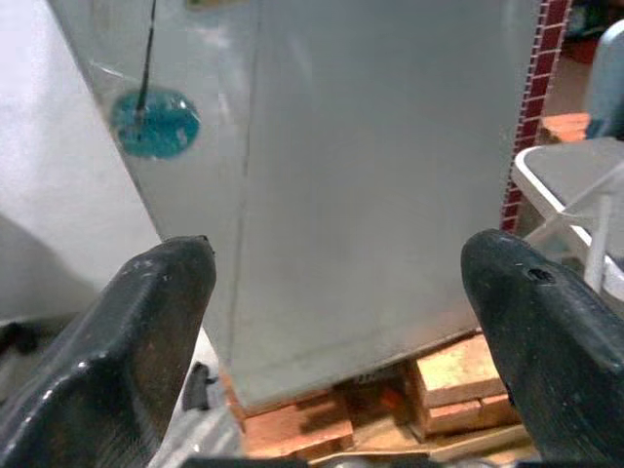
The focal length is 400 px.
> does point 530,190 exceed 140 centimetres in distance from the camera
no
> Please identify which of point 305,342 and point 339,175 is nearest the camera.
point 339,175
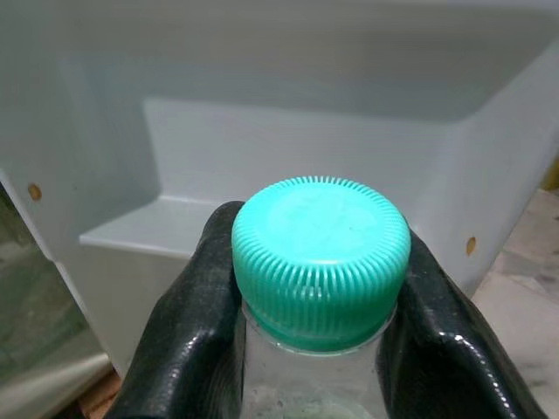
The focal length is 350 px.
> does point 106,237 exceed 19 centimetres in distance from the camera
yes
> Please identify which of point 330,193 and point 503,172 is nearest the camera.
point 330,193
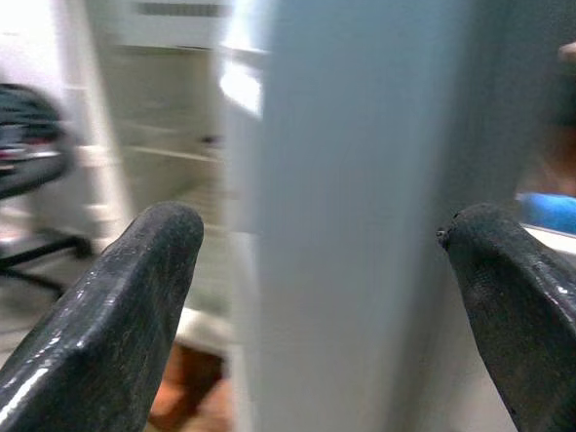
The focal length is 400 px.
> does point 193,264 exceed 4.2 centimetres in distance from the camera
yes
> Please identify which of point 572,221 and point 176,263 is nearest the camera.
point 176,263
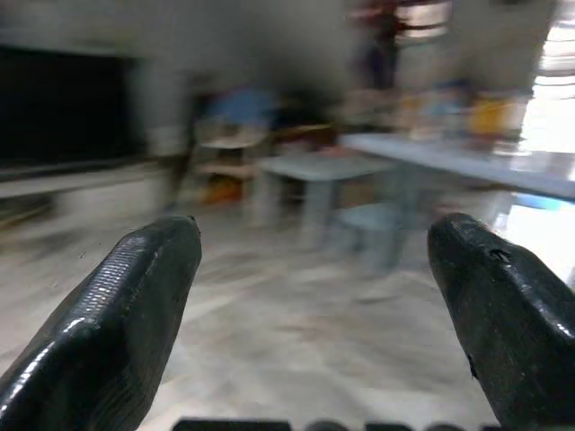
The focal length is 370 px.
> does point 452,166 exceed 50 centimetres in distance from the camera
yes
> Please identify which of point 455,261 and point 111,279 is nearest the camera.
point 111,279
